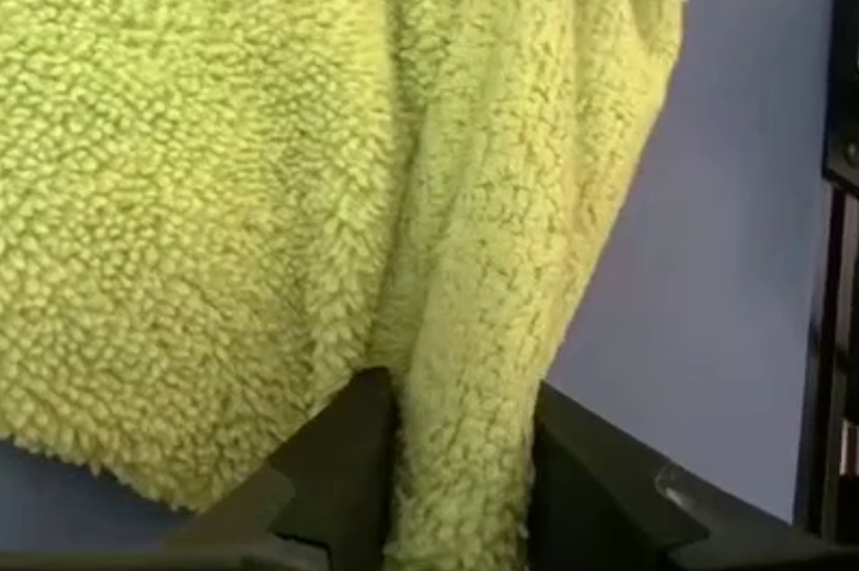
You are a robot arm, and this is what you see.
tip-to-towel located at (148, 154) offset	0.045 m to the left; 0.038 m up; 0.009 m forward
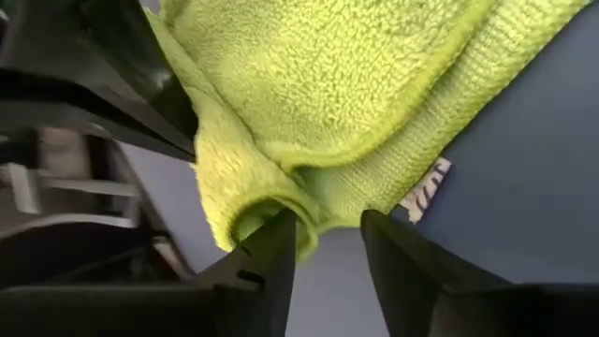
tip-to-towel located at (319, 131) offset	0.002 m to the left; 0.026 m up; 0.030 m forward
